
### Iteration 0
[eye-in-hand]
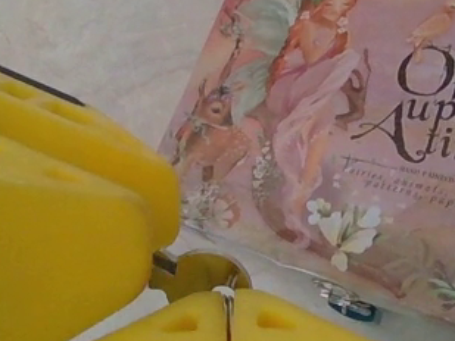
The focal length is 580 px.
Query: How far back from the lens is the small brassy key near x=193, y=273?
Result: 10.7 cm

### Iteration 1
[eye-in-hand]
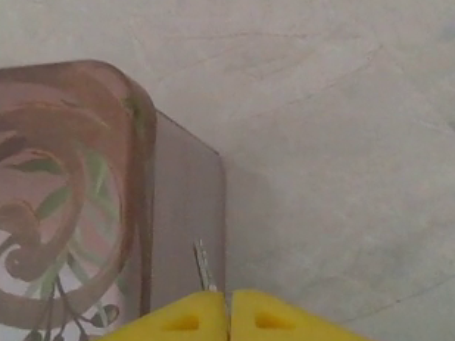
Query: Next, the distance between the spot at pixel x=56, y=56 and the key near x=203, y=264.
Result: 12.0 cm

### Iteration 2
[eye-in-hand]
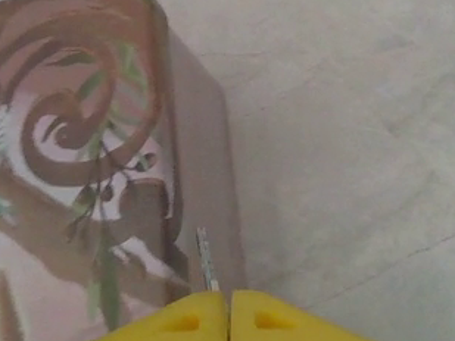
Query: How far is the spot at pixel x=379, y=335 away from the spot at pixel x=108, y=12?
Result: 14.2 cm
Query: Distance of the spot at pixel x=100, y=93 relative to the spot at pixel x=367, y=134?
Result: 12.2 cm

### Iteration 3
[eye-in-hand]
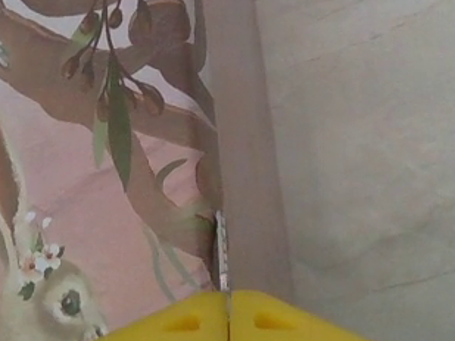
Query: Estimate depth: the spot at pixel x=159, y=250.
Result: 10.6 cm

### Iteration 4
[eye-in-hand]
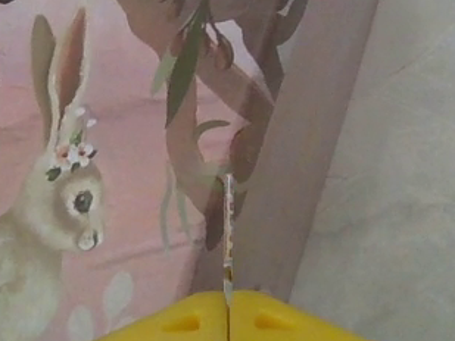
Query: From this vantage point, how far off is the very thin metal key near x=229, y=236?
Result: 11.3 cm

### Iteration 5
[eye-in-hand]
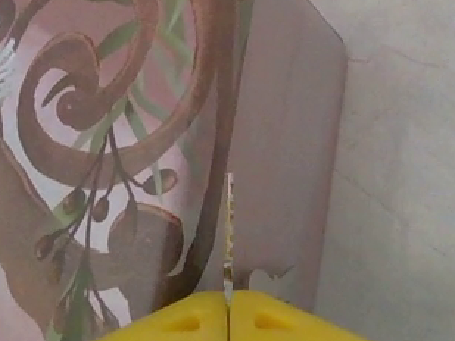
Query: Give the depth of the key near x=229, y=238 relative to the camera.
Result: 10.6 cm
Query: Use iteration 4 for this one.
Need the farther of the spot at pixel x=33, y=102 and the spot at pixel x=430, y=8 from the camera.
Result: The spot at pixel x=430, y=8
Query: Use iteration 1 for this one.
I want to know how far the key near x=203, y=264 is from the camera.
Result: 17.6 cm
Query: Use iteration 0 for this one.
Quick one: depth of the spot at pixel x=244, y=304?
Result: 8.8 cm
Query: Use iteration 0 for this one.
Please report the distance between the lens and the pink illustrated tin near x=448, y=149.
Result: 26.1 cm
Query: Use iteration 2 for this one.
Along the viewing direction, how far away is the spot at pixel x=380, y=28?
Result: 22.3 cm
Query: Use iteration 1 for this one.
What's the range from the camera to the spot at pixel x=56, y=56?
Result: 24.1 cm
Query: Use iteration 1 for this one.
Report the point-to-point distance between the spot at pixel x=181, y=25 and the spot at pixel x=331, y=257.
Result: 10.6 cm
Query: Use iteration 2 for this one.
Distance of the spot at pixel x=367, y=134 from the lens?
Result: 21.7 cm
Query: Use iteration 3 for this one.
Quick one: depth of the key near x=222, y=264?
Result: 10.5 cm
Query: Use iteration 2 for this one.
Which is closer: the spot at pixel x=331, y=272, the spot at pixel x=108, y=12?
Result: The spot at pixel x=108, y=12
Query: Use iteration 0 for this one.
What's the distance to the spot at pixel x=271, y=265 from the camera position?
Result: 37.4 cm
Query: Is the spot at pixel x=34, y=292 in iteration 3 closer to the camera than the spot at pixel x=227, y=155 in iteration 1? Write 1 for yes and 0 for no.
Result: 1
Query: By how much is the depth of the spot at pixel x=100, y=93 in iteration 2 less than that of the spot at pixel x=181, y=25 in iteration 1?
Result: 10.3 cm
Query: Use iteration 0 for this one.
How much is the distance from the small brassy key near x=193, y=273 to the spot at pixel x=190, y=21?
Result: 40.3 cm
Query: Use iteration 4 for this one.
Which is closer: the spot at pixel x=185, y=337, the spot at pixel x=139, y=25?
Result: The spot at pixel x=185, y=337
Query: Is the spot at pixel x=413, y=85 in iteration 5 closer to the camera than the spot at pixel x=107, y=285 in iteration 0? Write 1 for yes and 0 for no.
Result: 0
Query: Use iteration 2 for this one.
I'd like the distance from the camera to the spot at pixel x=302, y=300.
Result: 21.2 cm
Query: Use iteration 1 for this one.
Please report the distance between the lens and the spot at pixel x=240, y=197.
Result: 20.9 cm
